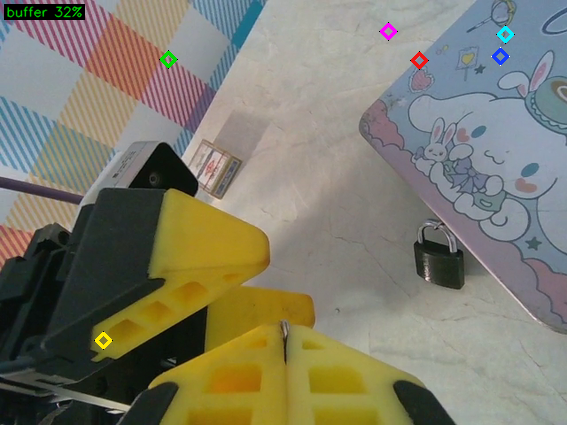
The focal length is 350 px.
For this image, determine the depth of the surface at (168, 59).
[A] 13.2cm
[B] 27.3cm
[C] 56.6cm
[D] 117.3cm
[C]
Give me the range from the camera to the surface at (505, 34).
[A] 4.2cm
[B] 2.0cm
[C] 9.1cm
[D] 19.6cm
[D]
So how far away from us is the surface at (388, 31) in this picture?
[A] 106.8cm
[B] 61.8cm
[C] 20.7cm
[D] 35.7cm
[D]
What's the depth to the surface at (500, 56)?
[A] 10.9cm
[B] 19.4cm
[B]
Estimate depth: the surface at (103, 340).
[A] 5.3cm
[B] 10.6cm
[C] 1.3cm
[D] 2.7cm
[B]
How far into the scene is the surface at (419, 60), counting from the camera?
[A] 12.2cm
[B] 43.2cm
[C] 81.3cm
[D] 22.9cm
[D]
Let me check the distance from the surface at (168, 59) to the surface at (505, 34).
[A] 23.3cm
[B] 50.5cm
[B]
